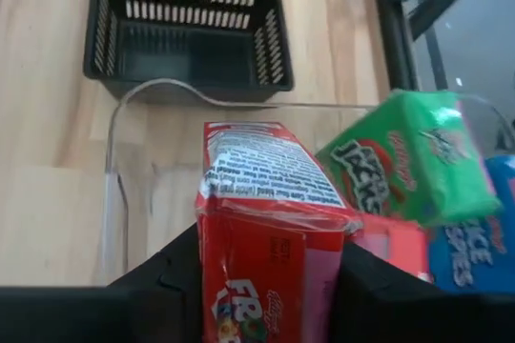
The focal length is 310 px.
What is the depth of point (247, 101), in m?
0.27
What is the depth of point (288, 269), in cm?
6.7
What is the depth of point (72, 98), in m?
0.26
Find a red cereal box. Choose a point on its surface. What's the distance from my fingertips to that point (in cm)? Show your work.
Where the fingertips would meet: pixel (262, 226), depth ≈ 10.9 cm
Red cereal box: pixel (276, 217), depth ≈ 6.6 cm
Forward = object depth - fingertip depth = 6.6 - 10.9 = -4.3 cm
Right of the fingertips ≈ -0.1 cm
Down from the fingertips ≈ -0.9 cm
Straight-line distance = √(forward² + right² + down²) = √((-4.3)² + (-0.1)² + (-0.9)²) = 4.4 cm
